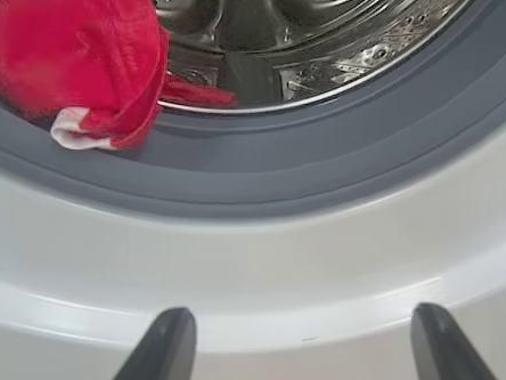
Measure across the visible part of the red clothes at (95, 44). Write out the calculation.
True span ≈ 7.6 cm
Edges: (15, 107), (152, 0)
Span in pixels = √((152 − 15)² + (107 − 0)²) = 174 px
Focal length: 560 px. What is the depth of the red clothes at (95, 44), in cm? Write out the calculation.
Depth = focal length × true span / span in pixels = 560 × 7.6 / 174 = 24.5 cm
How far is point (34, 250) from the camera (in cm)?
26.1
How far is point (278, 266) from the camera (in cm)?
29.0
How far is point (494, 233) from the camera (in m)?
0.282
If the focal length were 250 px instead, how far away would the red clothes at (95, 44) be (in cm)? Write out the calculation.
Depth = focal length × true span / span in pixels = 250 × 7.6 / 174 = 10.9 cm
